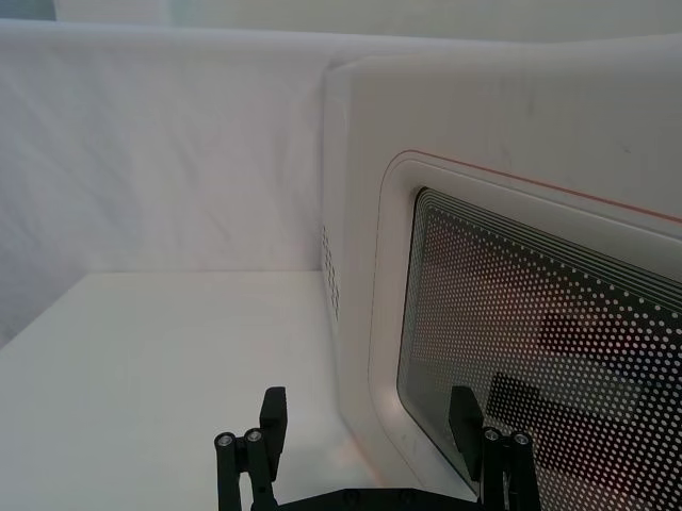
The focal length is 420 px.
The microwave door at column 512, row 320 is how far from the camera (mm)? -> 163
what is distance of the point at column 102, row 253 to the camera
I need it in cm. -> 55.0
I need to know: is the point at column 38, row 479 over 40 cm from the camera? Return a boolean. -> False
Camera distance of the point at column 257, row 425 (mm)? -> 335
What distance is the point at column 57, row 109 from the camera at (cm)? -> 47.6
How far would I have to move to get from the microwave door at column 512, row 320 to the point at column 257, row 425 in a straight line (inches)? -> 9.6
